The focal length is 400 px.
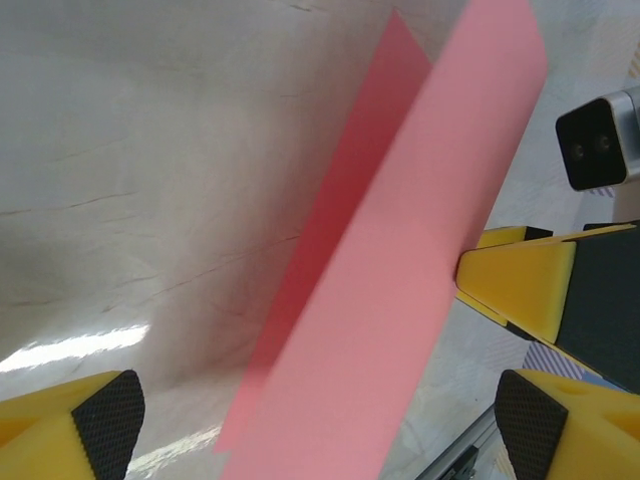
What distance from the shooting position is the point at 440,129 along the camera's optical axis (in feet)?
0.468

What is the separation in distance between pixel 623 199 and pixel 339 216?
0.449 ft

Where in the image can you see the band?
(400, 281)

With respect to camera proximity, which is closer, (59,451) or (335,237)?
(59,451)

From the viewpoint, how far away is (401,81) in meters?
0.178

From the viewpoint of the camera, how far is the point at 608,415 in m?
0.070

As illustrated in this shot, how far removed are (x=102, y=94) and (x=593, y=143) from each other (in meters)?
0.211

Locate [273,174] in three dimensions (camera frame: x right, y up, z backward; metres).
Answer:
(-0.017, 0.023, -0.140)

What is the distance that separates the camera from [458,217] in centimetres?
15.8

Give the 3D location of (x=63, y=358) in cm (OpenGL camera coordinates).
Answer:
(-7.0, -3.2, -10.5)

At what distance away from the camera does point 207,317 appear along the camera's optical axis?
0.137 meters

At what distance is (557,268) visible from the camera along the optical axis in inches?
5.16

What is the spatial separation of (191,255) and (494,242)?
0.166m

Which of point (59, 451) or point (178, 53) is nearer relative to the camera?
point (59, 451)

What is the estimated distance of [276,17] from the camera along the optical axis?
4.78 inches

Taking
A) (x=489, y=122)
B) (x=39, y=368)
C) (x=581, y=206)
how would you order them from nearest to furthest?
(x=39, y=368) → (x=489, y=122) → (x=581, y=206)

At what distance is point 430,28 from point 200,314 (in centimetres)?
16.1

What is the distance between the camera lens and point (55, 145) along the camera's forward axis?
0.293 ft
